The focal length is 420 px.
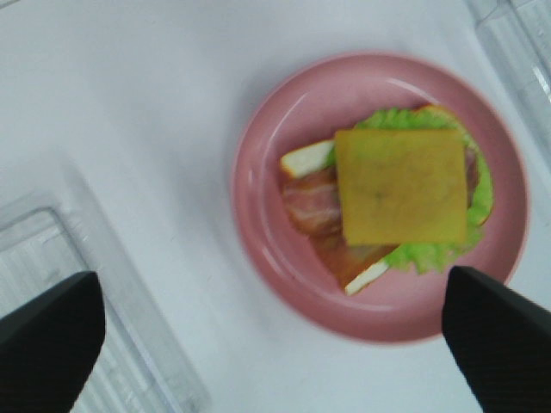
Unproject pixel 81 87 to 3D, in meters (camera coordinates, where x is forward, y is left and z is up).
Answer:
(0.308, 0.138, 0.072)

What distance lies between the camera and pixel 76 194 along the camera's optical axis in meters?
0.305

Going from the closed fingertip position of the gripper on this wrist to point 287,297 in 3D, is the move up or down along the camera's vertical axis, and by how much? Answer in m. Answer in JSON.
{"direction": "down", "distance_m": 0.044}

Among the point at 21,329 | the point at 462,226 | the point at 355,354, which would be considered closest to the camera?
the point at 21,329

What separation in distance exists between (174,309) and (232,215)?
7.9 cm

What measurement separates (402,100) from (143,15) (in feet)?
0.657

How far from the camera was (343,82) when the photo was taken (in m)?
0.311

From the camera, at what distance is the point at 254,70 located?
31.8 cm

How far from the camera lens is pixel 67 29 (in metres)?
0.308

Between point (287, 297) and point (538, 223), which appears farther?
point (538, 223)

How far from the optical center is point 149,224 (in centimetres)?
30.9

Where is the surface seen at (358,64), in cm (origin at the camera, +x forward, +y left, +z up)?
(30.4, -6.0, 8.8)

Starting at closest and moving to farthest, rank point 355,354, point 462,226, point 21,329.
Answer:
point 21,329, point 462,226, point 355,354

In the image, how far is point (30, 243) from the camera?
0.993 ft

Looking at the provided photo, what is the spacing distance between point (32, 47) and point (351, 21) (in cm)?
23.4

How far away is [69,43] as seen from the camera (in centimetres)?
30.8

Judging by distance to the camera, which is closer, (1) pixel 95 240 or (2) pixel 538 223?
(1) pixel 95 240

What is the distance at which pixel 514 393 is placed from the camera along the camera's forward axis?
0.300 feet

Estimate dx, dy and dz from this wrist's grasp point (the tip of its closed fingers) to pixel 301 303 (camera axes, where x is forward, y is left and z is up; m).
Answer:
(0.176, -0.020, -0.049)

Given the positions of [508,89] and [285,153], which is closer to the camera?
[285,153]

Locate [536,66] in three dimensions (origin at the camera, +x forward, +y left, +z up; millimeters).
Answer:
(335, -206, 95)

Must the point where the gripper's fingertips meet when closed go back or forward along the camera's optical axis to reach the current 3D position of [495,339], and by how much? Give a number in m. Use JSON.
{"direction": "back", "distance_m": 0.023}

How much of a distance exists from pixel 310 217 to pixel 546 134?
0.202 meters

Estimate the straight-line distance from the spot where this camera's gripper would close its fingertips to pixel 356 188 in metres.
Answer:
0.176

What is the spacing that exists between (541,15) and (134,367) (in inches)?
16.08

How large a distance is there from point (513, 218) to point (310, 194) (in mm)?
147

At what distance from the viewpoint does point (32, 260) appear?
302 millimetres
